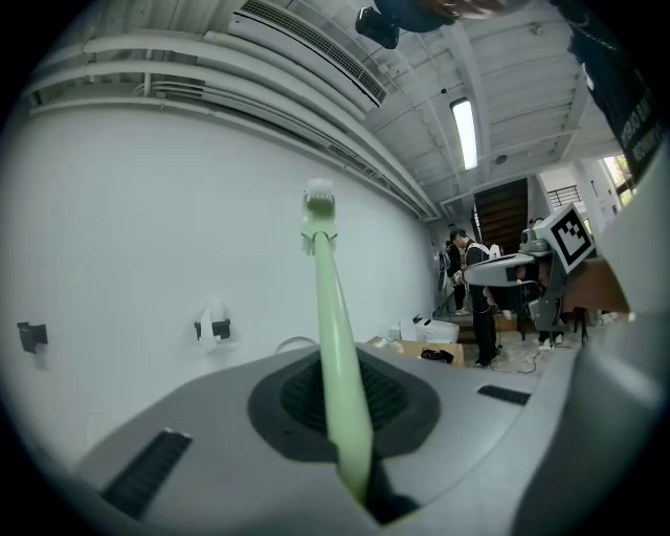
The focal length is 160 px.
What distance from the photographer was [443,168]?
1945 mm

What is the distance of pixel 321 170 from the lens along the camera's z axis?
1353mm

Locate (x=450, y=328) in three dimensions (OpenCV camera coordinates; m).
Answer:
(1.395, 0.748, 1.611)

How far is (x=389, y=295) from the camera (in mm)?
1751

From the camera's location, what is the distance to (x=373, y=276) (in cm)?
158.4

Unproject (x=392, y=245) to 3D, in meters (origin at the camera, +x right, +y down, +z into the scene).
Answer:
(0.744, -0.289, 2.031)

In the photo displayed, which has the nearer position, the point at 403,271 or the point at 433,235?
the point at 403,271

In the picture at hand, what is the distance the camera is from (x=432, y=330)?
1753mm

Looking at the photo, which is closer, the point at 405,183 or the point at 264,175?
the point at 264,175

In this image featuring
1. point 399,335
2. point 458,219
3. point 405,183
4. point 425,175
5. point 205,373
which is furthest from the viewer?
point 458,219

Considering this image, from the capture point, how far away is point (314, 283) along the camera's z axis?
108.9cm

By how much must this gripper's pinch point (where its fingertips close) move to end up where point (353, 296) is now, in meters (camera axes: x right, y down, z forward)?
(0.137, 0.201, 1.219)

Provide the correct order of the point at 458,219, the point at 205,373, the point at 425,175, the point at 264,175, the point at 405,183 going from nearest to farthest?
the point at 205,373 → the point at 264,175 → the point at 405,183 → the point at 425,175 → the point at 458,219

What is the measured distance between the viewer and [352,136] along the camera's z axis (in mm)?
1192

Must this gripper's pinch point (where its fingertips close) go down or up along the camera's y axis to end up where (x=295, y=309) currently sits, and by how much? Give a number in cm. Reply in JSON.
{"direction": "down", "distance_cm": 21.2}

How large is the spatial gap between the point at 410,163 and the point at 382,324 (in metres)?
2.20

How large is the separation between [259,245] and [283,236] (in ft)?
0.58

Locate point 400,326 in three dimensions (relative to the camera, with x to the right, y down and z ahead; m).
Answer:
(0.609, 0.562, 1.388)

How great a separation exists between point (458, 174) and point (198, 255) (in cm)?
305.8

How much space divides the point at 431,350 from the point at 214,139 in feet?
6.78

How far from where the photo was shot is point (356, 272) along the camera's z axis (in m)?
1.42

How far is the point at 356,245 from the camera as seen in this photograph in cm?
148.9

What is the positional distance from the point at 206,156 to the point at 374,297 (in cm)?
174.6

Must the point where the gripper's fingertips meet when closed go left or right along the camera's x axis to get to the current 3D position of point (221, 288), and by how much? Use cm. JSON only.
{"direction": "left", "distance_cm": 58.7}

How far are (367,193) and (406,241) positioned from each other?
1074 millimetres

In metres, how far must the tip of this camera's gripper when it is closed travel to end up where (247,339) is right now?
0.84

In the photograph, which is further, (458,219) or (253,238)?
(458,219)
